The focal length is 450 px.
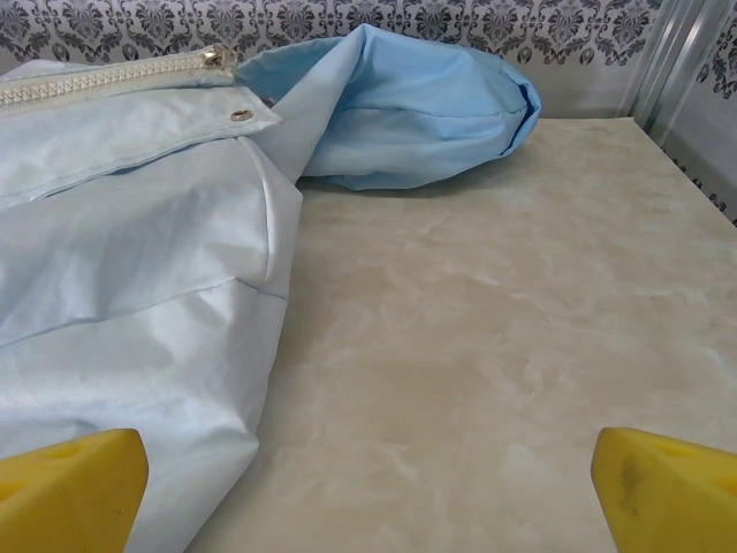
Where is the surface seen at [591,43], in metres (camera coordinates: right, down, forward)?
(0.206, -0.221, 0.415)

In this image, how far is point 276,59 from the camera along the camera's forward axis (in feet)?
1.021

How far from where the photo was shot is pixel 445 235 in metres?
0.291

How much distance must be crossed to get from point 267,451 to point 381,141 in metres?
0.207

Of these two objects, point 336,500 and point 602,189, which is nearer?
point 336,500

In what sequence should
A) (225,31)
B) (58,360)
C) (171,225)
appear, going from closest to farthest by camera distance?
(58,360)
(171,225)
(225,31)

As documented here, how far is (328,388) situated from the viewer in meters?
0.209

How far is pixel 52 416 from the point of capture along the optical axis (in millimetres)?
155

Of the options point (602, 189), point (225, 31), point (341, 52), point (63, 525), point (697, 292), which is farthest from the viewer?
point (225, 31)

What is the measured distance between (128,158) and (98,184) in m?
0.019

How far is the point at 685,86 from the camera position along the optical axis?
41.3 cm

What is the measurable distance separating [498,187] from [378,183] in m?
0.091

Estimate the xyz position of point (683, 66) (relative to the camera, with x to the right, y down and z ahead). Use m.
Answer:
(0.286, -0.195, 0.407)

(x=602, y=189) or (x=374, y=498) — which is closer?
(x=374, y=498)

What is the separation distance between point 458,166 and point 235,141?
153 millimetres

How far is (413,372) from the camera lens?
8.51 inches

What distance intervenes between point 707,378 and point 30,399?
0.945 ft

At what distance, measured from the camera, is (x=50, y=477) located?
0.224 ft

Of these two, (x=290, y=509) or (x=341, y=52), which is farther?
(x=341, y=52)

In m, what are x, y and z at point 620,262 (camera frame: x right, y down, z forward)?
(0.155, -0.012, 0.277)

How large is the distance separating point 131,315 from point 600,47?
456 mm

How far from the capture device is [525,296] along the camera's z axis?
10.00 inches

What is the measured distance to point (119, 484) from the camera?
85 mm
